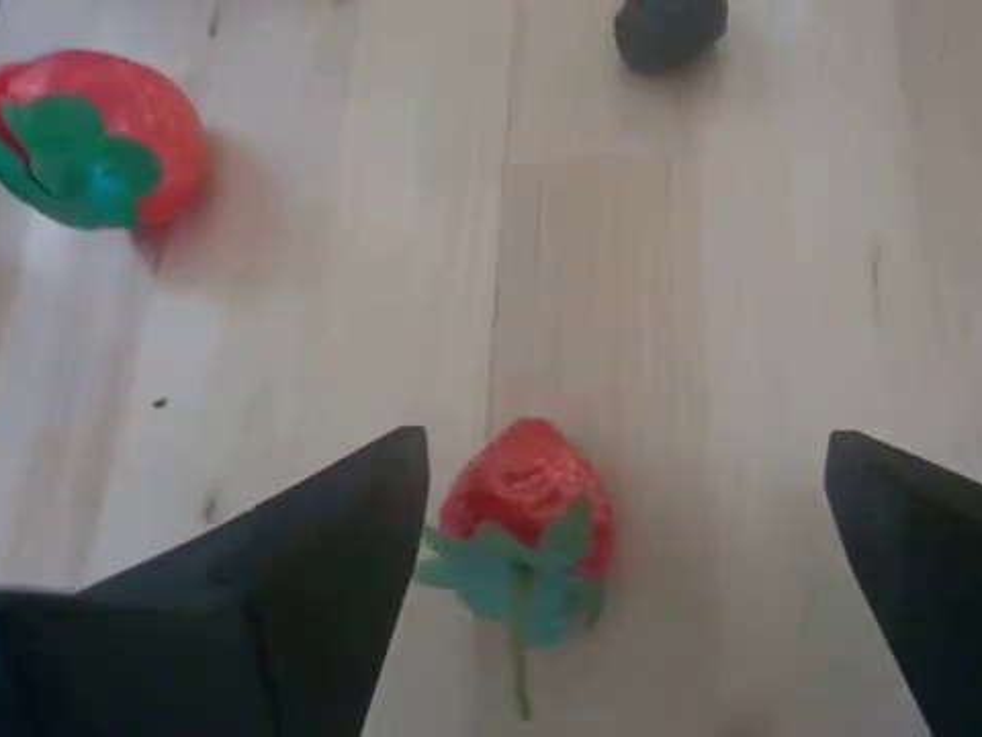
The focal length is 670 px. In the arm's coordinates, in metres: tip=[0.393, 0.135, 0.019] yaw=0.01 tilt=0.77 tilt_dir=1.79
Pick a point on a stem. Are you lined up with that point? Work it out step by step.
Stem: pixel (522, 576)
Going straight down, the gripper lands at: (644, 506)
Error right in the picture ≈ -0.019 m
Error up in the picture ≈ -0.015 m
Picture right, in the arm's axes = (cos(yaw), sin(yaw)) = (cos(0.01), sin(0.01)) = (1.000, 0.010)
Picture up, in the arm's axes = (-sin(yaw), cos(yaw)) = (-0.010, 1.000)
Move = error right · picture right + error up · picture up = -0.019 · (1.000, 0.010) + (-0.015) · (-0.010, 1.000) = (-0.019, -0.015) m
New position = tip + move = (0.393, 0.135) + (-0.019, -0.015) = (0.374, 0.120) m
Distance to move = √((-0.019)² + (-0.015)²) = 0.024 m
Lined up (within 0.02 m)? 0.024 ≥ 0.02, so no
